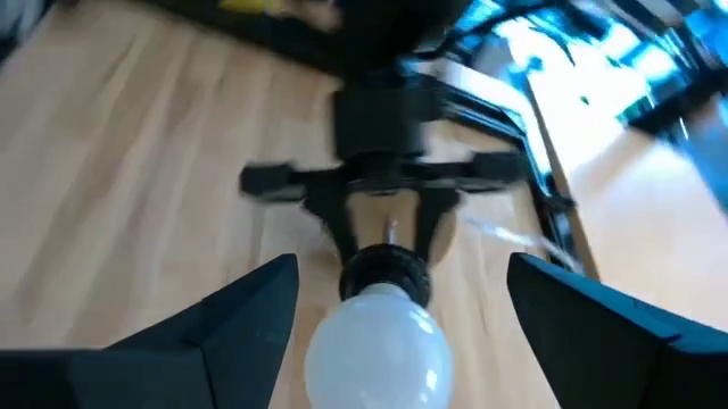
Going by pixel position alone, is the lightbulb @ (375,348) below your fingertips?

Yes.

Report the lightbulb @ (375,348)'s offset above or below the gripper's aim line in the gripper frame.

3.9 centimetres down.

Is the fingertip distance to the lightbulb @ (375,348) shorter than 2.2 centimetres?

No.

